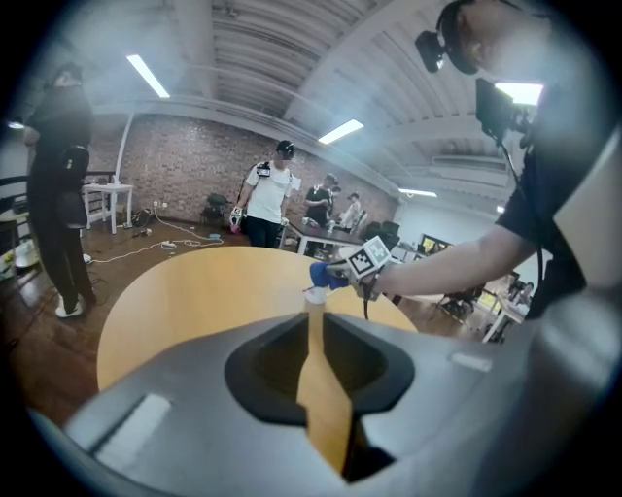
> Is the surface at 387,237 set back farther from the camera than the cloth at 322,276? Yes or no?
Yes.
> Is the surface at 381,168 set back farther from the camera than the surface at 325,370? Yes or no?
Yes.
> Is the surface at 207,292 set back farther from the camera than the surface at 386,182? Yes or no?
No.
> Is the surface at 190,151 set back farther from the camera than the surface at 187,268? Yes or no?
Yes.
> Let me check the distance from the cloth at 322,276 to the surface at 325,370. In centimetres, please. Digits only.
27
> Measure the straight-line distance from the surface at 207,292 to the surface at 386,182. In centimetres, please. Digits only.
499
